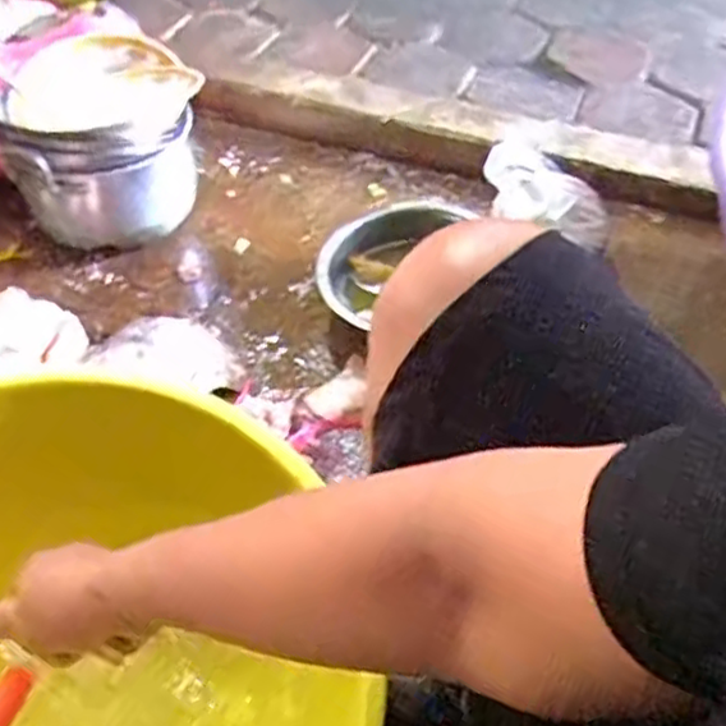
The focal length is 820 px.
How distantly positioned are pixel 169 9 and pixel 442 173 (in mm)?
756

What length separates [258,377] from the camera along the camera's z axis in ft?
3.17

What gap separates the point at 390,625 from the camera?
335 millimetres

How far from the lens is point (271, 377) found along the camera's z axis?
0.97m

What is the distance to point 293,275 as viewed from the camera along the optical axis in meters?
1.11

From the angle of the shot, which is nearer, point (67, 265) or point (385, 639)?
point (385, 639)

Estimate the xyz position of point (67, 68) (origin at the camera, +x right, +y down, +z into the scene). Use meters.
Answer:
(-0.393, -0.392, 1.091)

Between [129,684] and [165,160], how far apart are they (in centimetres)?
68.3

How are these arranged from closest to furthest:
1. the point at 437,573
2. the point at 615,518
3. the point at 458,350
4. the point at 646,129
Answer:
the point at 615,518 < the point at 437,573 < the point at 458,350 < the point at 646,129

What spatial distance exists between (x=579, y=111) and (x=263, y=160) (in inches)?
22.11

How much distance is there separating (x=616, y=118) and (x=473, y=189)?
0.38m

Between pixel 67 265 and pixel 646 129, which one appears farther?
pixel 646 129

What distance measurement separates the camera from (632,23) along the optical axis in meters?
1.54

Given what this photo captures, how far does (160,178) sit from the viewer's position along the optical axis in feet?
3.56

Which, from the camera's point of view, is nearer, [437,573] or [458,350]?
[437,573]

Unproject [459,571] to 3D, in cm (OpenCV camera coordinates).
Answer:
(3.6, 7.7, 30.4)

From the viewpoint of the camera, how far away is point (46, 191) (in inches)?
40.49

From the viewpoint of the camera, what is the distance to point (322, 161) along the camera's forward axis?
125.9 cm

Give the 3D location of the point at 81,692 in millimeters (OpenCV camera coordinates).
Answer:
(-206, 241, 607)

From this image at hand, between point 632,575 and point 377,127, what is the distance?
107.6 cm

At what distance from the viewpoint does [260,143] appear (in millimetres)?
1281

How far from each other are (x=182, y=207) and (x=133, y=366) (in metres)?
0.31

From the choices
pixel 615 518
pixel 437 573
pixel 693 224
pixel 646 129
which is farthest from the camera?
pixel 646 129
